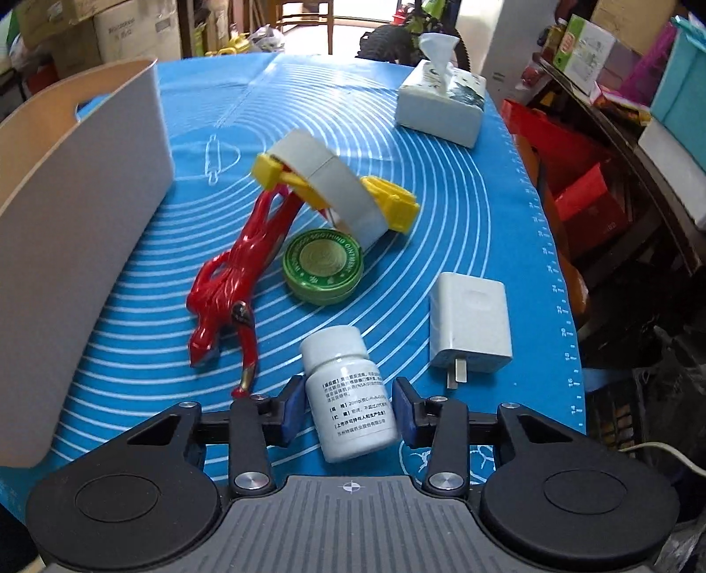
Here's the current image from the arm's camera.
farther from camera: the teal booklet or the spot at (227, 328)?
I can't see the teal booklet here.
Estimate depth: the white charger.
17.1cm
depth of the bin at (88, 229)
14.4cm
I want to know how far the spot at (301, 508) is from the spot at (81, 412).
18.9cm
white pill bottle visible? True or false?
true
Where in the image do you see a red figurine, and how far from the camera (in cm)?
(233, 282), 16.9cm
